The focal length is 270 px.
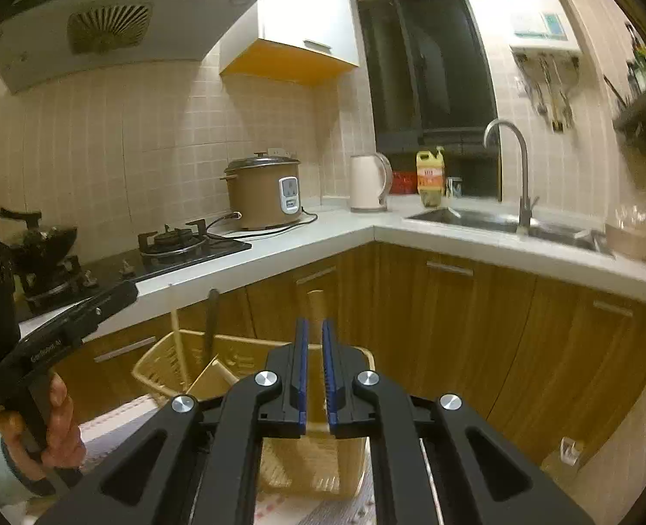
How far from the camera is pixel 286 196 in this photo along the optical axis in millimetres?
841

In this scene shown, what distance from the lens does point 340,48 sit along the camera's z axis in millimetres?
879

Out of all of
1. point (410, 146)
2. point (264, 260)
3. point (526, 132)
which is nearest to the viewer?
point (264, 260)

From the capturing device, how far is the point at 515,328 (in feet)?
1.823

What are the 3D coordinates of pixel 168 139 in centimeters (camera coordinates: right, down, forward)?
(-59.5, -48.0, 82.9)

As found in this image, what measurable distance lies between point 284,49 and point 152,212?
797 millimetres

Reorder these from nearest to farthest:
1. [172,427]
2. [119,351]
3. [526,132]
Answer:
1. [172,427]
2. [119,351]
3. [526,132]

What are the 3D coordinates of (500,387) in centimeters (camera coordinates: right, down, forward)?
(54.2, 37.7, 61.0)

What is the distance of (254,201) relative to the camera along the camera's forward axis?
0.818 meters

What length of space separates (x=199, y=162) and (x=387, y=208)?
81.5 cm

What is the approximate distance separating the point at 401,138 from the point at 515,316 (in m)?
1.089

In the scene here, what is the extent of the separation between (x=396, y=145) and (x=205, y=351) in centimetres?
140.5

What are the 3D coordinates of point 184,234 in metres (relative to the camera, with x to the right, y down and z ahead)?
(-0.377, -0.077, 0.652)

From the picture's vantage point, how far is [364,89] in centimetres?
122.9

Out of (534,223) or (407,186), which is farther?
(407,186)

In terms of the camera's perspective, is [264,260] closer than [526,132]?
Yes

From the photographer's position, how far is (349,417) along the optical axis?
0.069 m

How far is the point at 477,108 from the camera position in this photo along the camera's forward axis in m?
0.936

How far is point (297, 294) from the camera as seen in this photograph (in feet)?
2.208

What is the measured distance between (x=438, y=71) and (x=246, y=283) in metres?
1.346

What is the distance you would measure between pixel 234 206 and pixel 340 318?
512 millimetres

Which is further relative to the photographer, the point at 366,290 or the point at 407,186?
the point at 407,186

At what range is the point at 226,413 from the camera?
6.2 cm
